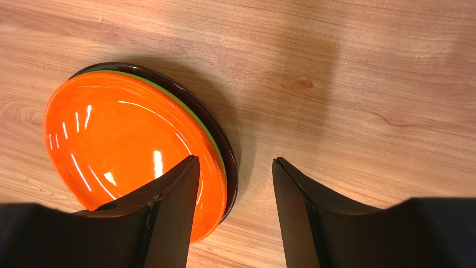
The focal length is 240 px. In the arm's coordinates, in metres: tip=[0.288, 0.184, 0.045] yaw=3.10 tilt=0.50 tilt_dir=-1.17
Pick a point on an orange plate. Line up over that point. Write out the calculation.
Orange plate: at (123, 134)
Going straight down, the gripper lands at: (244, 138)
Gap right in the picture ≈ -0.095 m
Gap up in the picture ≈ -0.001 m
Picture right, in the arm's axes = (cos(yaw), sin(yaw)) = (cos(3.10), sin(3.10)) = (-0.999, 0.042)
Picture up, in the arm's axes = (-sin(yaw), cos(yaw)) = (-0.042, -0.999)
Move = gap right · picture right + gap up · picture up = -0.095 · (-0.999, 0.042) + (-0.001) · (-0.042, -0.999) = (0.095, -0.003) m
Target = tip + move = (0.288, 0.184) + (0.095, -0.003) = (0.383, 0.181) m
Distance to move = √(0.095² + (-0.003)²) = 0.095 m
Lined up before moving (within 0.02 m)? 0.095 ≥ 0.02, so no
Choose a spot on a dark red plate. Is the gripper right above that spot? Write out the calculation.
Dark red plate: at (230, 161)
Going straight down, the gripper lands at: (244, 138)
Gap right in the picture ≈ -0.005 m
Gap up in the picture ≈ -0.008 m
Picture right, in the arm's axes = (cos(yaw), sin(yaw)) = (cos(3.10), sin(3.10)) = (-0.999, 0.042)
Picture up, in the arm's axes = (-sin(yaw), cos(yaw)) = (-0.042, -0.999)
Move = gap right · picture right + gap up · picture up = -0.005 · (-0.999, 0.042) + (-0.008) · (-0.042, -0.999) = (0.005, 0.008) m
Target = tip + move = (0.288, 0.184) + (0.005, 0.008) = (0.293, 0.192) m
Distance to move = √(0.005² + 0.008²) = 0.009 m
Lined up (within 0.02 m)? 0.009 < 0.02, so yes
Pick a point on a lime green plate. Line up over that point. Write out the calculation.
Lime green plate: at (178, 101)
Going straight down, the gripper lands at: (244, 138)
Gap right in the picture ≈ -0.034 m
Gap up in the picture ≈ 0.037 m
Picture right, in the arm's axes = (cos(yaw), sin(yaw)) = (cos(3.10), sin(3.10)) = (-0.999, 0.042)
Picture up, in the arm's axes = (-sin(yaw), cos(yaw)) = (-0.042, -0.999)
Move = gap right · picture right + gap up · picture up = -0.034 · (-0.999, 0.042) + 0.037 · (-0.042, -0.999) = (0.032, -0.038) m
Target = tip + move = (0.288, 0.184) + (0.032, -0.038) = (0.320, 0.146) m
Distance to move = √(0.032² + (-0.038)²) = 0.050 m
Lined up before moving (within 0.02 m)? 0.050 ≥ 0.02, so no
